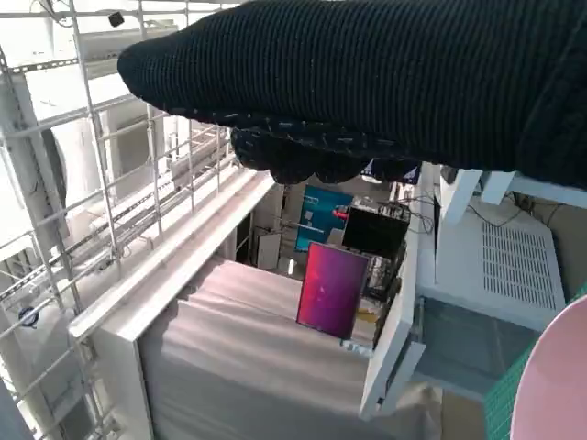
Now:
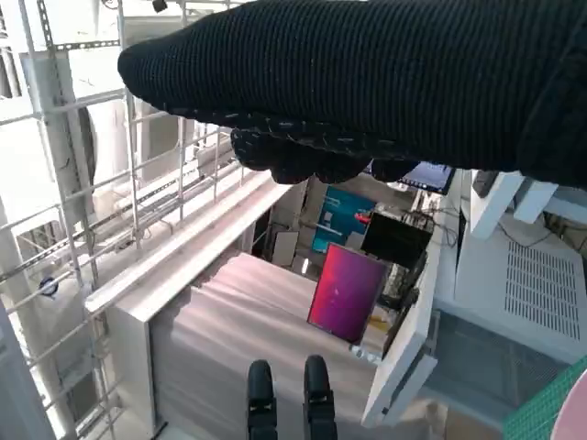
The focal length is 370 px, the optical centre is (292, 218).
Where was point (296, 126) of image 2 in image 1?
on the gripper
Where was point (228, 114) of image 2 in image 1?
on the gripper
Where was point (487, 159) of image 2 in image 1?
on the gripper
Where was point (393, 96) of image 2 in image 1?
on the gripper
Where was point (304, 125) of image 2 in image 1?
on the gripper
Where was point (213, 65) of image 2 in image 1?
on the gripper
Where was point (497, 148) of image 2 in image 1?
on the gripper
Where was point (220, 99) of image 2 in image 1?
on the gripper
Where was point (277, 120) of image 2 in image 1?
on the gripper
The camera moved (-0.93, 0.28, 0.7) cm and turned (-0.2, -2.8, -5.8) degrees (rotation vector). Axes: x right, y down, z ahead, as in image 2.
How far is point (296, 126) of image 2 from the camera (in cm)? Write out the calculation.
Match in image 1: it moves with the camera, so can't triangulate
Estimated depth ~ 7.2 cm
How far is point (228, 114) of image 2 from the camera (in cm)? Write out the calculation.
Match in image 1: it moves with the camera, so can't triangulate
Estimated depth ~ 7.7 cm
